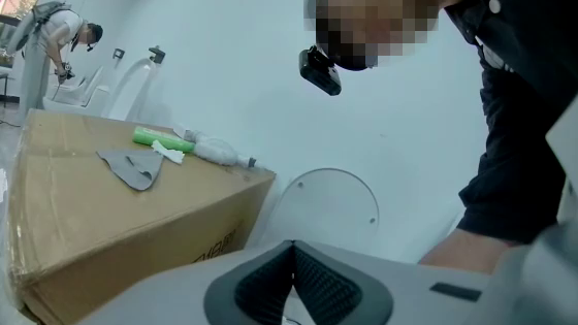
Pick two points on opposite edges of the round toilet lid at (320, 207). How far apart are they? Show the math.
Actual span ≈ 34.2 cm
Endpoints: (273, 205), (378, 210)
Span in pixels = √((378 − 273)² + (210 − 205)²) = 105 px
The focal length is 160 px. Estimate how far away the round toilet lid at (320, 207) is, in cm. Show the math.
Distance = focal length × actual span / span in pixels = 160 × 34.2 / 105 = 52.1 cm
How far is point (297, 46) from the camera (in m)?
0.71
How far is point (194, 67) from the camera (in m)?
0.85
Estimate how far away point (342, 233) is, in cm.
47.5
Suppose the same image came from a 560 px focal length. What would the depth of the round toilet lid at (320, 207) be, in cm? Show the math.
Distance = focal length × actual span / span in pixels = 560 × 34.2 / 105 = 182.4 cm
